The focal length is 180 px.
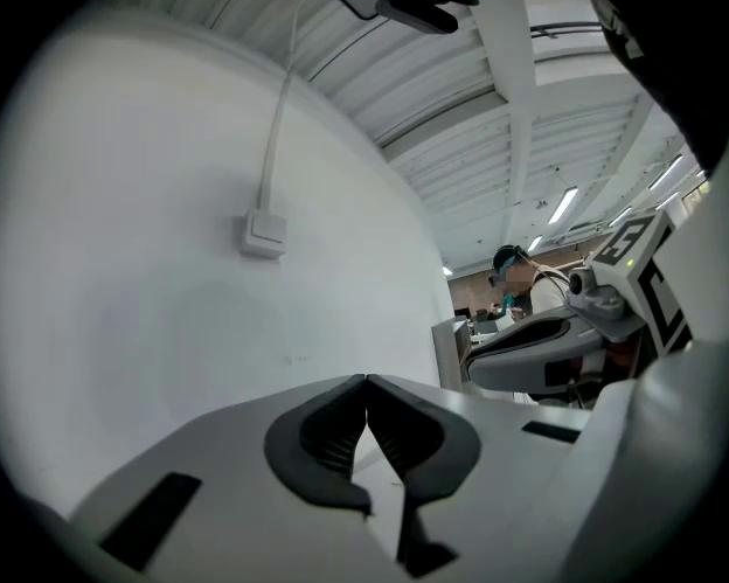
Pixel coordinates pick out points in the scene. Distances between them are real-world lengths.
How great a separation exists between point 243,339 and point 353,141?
1115 millimetres

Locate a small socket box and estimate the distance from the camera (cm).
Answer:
[264, 236], 29.4 cm

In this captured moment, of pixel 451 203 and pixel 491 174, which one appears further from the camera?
pixel 451 203

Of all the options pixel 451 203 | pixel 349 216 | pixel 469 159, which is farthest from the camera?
pixel 451 203

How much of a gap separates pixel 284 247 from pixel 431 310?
1.047 m

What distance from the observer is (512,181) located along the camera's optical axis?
1.546 metres

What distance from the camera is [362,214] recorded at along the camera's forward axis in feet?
2.279

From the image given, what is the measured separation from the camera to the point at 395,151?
1.184 m

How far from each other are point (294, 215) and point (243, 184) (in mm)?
145

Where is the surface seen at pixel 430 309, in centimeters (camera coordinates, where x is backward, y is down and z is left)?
(-112.8, 11.8, -44.0)

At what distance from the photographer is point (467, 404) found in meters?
0.060

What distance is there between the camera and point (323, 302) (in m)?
0.428

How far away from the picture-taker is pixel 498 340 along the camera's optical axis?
0.131m

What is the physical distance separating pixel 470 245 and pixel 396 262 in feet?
9.732

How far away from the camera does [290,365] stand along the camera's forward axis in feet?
1.054

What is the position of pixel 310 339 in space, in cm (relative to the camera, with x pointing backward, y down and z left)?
(-37.3, 10.6, 12.0)

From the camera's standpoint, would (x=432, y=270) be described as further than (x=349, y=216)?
Yes

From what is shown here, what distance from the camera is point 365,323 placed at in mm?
541
